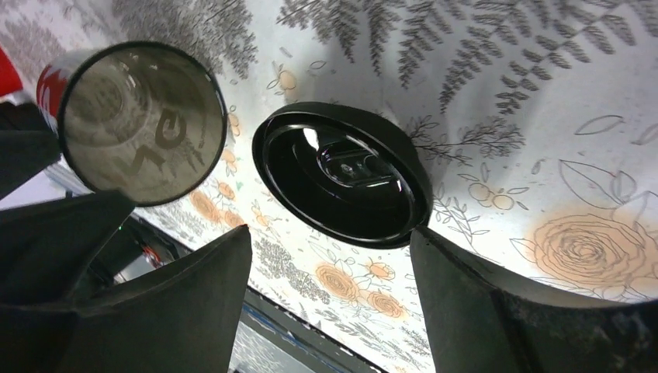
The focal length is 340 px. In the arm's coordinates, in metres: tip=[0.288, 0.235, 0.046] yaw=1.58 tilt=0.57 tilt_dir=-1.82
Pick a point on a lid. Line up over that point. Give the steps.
Lid: pixel (339, 166)
Going straight down, the gripper lands at: (364, 189)
Gap right in the image ≈ -0.011 m
Gap up in the image ≈ 0.014 m
Image right, in the arm's axes = (cos(yaw), sin(yaw)) = (cos(1.58), sin(1.58)) = (-0.009, 1.000)
Image up, in the arm's axes = (-sin(yaw), cos(yaw)) = (-1.000, -0.009)
Move = gap right × image right + gap up × image up = -0.011 × (-0.009, 1.000) + 0.014 × (-1.000, -0.009) = (-0.014, -0.011) m
Target = tip + move = (0.288, 0.235) + (-0.014, -0.011) = (0.274, 0.224) m
Distance to move = √((-0.014)² + (-0.011)²) = 0.018 m
Already lined up (within 0.02 m)? 0.018 < 0.02, so yes
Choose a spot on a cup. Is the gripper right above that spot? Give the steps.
Cup: pixel (131, 104)
Going straight down, the gripper lands at: (364, 189)
Gap right in the image ≈ -0.124 m
Gap up in the image ≈ 0.029 m
Image right, in the arm's axes = (cos(yaw), sin(yaw)) = (cos(1.58), sin(1.58)) = (-0.009, 1.000)
Image up, in the arm's axes = (-sin(yaw), cos(yaw)) = (-1.000, -0.009)
Move = gap right × image right + gap up × image up = -0.124 × (-0.009, 1.000) + 0.029 × (-1.000, -0.009) = (-0.028, -0.124) m
Target = tip + move = (0.288, 0.235) + (-0.028, -0.124) = (0.260, 0.111) m
Distance to move = √((-0.028)² + (-0.124)²) = 0.127 m
Lined up (within 0.02 m)? 0.127 ≥ 0.02, so no
